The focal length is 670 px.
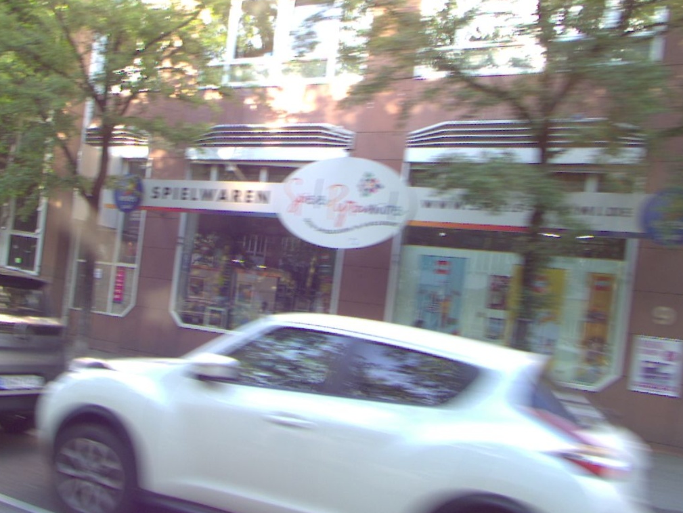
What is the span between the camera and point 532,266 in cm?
963

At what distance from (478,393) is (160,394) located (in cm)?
195

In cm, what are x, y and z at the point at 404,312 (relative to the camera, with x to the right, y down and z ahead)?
(117, 104, 1316)

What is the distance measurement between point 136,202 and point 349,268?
4.60 meters

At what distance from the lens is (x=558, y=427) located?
3.53m

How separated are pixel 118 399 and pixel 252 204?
868cm

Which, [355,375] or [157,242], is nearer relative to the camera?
[355,375]

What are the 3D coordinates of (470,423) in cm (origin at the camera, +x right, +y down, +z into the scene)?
(67, 85, 360)

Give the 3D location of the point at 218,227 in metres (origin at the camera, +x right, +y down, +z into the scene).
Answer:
(-3.03, -0.69, 16.20)

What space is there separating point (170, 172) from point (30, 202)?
134 inches

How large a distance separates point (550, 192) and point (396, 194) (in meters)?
3.63

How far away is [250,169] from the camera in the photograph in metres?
15.3

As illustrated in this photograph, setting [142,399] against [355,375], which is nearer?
[355,375]

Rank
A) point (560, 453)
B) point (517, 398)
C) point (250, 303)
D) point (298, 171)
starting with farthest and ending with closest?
point (250, 303) > point (298, 171) > point (517, 398) > point (560, 453)

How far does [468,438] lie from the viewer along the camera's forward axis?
354 cm

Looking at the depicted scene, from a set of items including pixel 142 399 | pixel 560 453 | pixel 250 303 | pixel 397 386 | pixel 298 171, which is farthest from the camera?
pixel 250 303

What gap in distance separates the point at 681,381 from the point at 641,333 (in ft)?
2.96

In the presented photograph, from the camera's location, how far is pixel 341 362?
3.85m

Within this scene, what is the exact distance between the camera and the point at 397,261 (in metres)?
13.1

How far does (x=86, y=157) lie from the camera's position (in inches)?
565

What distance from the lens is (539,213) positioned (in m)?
9.65

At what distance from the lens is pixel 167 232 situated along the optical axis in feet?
49.2

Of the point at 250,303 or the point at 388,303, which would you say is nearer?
the point at 388,303
